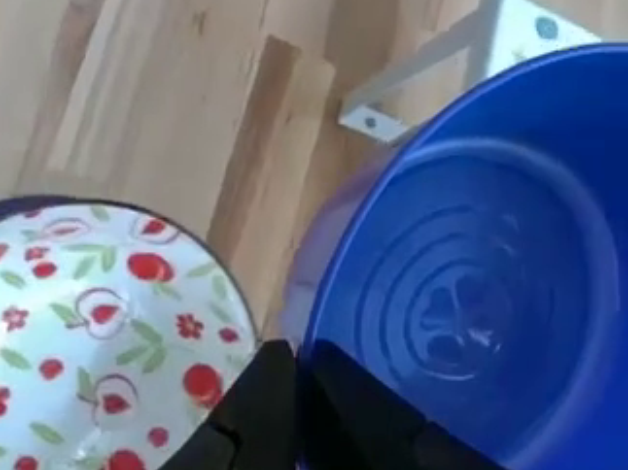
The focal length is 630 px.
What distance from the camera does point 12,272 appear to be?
199 mm

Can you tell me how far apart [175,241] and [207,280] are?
1.9cm

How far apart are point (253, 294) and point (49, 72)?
153 mm

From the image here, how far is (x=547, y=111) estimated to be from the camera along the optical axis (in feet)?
0.466

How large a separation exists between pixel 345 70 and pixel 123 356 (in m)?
0.222

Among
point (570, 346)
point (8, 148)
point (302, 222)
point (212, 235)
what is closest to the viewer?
point (570, 346)

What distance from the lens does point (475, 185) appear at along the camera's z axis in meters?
0.156

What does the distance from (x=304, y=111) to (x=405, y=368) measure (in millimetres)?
234

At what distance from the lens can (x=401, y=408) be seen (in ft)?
0.255

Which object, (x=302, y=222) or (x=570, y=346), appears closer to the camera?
(x=570, y=346)

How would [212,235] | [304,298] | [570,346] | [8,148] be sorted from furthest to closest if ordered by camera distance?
[212,235]
[8,148]
[570,346]
[304,298]

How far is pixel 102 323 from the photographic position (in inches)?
8.95

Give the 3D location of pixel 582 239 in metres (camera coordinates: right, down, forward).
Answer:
(0.068, 0.001, 0.169)

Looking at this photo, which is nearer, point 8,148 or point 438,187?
point 438,187

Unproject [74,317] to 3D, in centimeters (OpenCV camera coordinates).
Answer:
(-8.8, 3.0, 22.2)

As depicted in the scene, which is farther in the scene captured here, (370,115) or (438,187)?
(370,115)

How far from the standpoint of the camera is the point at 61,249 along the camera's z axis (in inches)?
8.02

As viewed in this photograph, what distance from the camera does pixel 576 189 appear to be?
16.5 centimetres

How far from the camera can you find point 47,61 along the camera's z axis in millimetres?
303

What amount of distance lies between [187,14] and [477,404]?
263 mm

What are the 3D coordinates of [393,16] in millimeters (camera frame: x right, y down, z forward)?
(47, -133, 396)

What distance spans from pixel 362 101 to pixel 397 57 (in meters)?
0.064

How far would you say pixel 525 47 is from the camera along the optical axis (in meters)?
0.249
